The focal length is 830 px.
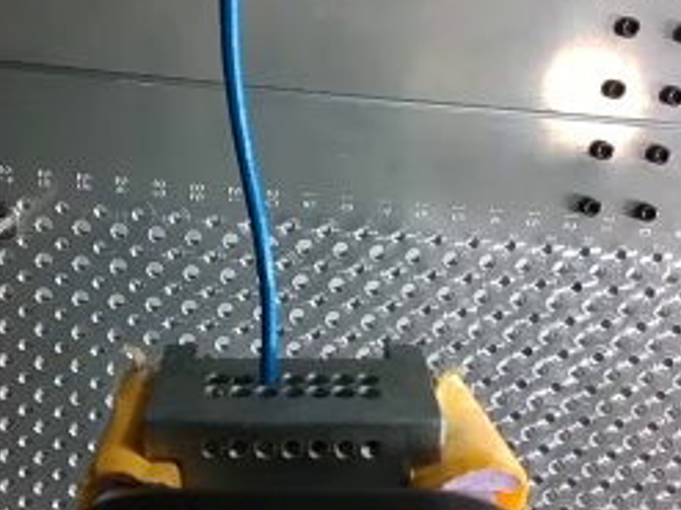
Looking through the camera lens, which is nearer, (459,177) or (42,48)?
(42,48)

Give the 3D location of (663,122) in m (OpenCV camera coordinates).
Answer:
(0.164, -0.067, 0.444)

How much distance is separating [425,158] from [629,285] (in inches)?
5.29

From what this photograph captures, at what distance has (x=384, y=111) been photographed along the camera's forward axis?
1.413 ft

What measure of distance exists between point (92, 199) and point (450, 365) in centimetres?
21.8

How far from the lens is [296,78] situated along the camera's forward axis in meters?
0.423

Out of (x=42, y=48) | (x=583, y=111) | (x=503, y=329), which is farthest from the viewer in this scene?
(x=503, y=329)

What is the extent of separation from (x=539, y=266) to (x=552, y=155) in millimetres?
60

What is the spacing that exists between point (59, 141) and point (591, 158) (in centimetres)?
27.6

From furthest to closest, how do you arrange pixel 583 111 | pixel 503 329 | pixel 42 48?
1. pixel 503 329
2. pixel 583 111
3. pixel 42 48

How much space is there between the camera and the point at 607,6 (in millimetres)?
426

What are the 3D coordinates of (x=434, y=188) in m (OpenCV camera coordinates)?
(0.049, -0.035, 0.444)

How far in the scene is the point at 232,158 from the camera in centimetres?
43.1

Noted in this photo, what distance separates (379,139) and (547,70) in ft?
0.295

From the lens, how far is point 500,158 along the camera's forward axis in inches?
17.40

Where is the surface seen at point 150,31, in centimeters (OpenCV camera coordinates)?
(-9.4, -11.1, 41.1)

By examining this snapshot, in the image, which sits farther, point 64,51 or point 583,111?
point 583,111

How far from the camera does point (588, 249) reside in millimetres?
460

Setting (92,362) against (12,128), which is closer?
(12,128)

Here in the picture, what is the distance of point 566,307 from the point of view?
1.534 ft

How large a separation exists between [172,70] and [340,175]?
0.101 meters

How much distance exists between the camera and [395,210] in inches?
17.54

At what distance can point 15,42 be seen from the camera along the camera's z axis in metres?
0.407
